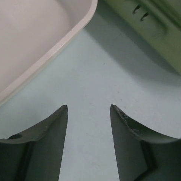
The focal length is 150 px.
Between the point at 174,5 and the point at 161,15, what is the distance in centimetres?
2.1

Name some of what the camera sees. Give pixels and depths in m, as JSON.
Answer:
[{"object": "luggage", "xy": [172, 34], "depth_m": 0.205}]

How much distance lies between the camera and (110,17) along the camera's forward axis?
300 millimetres

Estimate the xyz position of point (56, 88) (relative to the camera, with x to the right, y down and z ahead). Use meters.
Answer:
(-0.061, -0.004, 0.263)

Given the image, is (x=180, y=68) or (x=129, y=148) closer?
(x=129, y=148)

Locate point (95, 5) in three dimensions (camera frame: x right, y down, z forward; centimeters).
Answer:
(0.8, -12.6, 21.4)

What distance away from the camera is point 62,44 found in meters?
0.19

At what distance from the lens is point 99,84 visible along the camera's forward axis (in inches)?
10.80

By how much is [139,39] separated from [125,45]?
0.04m

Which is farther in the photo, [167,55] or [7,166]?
[167,55]

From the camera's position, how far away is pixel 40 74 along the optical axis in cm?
26.3

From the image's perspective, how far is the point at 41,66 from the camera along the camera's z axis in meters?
0.18

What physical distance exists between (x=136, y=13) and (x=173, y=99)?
181 mm

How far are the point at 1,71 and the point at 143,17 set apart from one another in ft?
0.83

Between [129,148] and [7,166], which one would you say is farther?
[129,148]

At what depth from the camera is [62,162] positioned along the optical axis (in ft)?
0.80

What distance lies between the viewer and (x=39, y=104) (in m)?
0.25

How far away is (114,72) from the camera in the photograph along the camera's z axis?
28.2 centimetres
